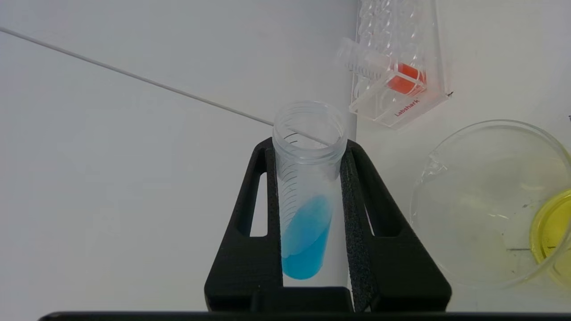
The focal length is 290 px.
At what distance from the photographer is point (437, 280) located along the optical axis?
65mm

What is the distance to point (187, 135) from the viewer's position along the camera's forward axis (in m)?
0.396

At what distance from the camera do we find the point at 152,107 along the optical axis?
1.292 feet

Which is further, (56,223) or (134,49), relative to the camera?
(134,49)

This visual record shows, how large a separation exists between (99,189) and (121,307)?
134 millimetres

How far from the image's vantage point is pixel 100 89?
37.8cm

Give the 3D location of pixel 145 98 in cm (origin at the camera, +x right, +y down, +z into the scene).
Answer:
(-18.9, -8.3, 39.5)

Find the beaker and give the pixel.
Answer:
[486, 200]

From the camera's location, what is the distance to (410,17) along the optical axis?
352mm

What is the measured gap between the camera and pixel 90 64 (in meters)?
0.383

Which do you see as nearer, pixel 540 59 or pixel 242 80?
pixel 540 59

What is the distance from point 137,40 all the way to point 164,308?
0.362m

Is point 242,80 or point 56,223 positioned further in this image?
point 242,80

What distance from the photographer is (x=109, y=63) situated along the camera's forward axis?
39.3cm

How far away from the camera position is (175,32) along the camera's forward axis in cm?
44.2

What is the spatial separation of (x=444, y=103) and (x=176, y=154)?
0.333 m

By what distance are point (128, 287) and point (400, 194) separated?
33.0cm

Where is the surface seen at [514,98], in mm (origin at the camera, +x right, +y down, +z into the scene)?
(204, -53, 251)

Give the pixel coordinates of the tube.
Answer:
(308, 195)
